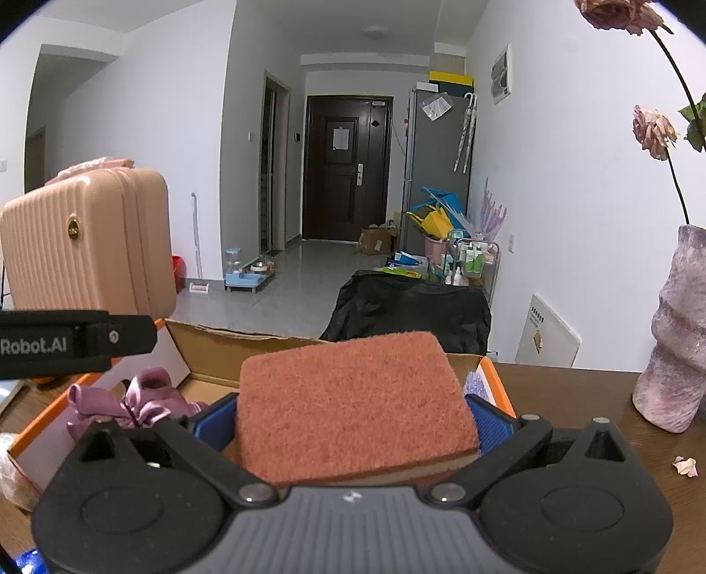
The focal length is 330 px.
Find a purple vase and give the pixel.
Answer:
(675, 336)

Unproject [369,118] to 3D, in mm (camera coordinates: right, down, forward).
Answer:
(204, -2689, 3840)

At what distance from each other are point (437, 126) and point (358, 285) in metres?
2.04

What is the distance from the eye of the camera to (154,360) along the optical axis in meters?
0.28

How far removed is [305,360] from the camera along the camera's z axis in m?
0.14

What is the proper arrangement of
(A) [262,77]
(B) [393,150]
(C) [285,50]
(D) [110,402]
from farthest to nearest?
(B) [393,150] → (C) [285,50] → (A) [262,77] → (D) [110,402]

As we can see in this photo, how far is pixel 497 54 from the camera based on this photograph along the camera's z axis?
4.800 feet

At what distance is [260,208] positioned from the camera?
3237 millimetres

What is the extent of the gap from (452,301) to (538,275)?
49.8 centimetres

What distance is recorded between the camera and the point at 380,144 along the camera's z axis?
398.2cm

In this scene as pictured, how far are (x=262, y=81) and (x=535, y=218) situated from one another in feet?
9.44

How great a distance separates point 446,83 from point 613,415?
2.93 metres

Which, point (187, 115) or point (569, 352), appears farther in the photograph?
point (187, 115)

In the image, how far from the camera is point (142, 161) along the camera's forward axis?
2226 millimetres

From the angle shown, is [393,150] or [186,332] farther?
[393,150]

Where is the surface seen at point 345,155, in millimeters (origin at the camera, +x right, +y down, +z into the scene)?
(-118, -2229, 4094)

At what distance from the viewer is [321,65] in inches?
134.28

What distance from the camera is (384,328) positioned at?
3.548ft

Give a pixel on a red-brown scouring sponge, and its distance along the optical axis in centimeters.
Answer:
(353, 402), 12.1 centimeters
